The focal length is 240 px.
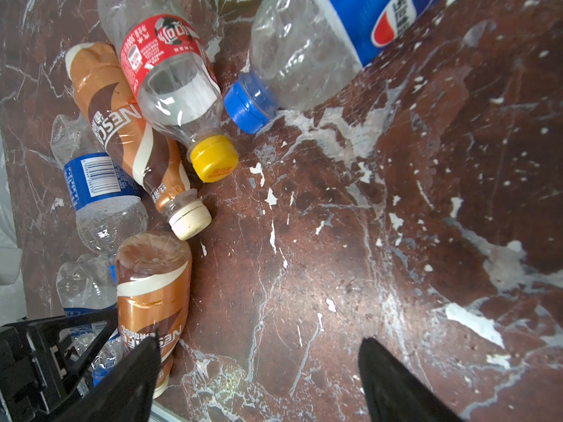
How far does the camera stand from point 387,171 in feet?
0.481

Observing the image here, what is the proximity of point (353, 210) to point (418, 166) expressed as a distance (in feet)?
0.135

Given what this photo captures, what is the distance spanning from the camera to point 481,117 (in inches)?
5.06

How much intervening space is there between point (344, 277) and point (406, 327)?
0.139ft

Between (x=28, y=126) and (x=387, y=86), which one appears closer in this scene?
(x=387, y=86)

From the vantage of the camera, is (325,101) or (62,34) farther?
(62,34)

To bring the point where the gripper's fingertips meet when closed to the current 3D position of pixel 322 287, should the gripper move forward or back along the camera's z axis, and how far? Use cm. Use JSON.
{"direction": "forward", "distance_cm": 7.6}

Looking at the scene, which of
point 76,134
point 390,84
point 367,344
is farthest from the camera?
point 76,134

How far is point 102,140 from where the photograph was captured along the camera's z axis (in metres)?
0.172

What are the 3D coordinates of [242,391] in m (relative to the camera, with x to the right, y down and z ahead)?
(-0.036, 0.151, 0.209)

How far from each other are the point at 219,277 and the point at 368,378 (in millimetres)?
147

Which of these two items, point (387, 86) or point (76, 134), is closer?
point (387, 86)

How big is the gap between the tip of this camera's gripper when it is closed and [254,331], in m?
0.114

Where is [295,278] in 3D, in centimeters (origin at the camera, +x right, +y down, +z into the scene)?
(0.9, 4.7, 17.7)

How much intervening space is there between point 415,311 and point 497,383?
0.046 m

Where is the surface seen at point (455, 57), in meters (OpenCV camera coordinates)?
(0.086, -0.072, 0.130)

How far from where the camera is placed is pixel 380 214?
0.493 feet

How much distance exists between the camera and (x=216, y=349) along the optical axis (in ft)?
0.712

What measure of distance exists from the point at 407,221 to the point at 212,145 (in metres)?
0.123

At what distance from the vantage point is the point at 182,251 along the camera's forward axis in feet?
0.615

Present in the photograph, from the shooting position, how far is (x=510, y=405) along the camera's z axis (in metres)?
0.134

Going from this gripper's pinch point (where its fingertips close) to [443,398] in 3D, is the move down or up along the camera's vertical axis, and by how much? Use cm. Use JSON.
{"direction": "down", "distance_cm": 4.9}

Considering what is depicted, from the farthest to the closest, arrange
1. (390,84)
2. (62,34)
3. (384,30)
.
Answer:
1. (62,34)
2. (390,84)
3. (384,30)

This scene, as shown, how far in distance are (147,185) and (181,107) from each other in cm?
6.9

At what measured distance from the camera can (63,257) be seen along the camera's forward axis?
1.118ft

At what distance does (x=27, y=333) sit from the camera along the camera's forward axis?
0.555ft

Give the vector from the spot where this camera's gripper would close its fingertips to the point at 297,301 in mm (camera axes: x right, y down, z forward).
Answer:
(22, 12, 85)
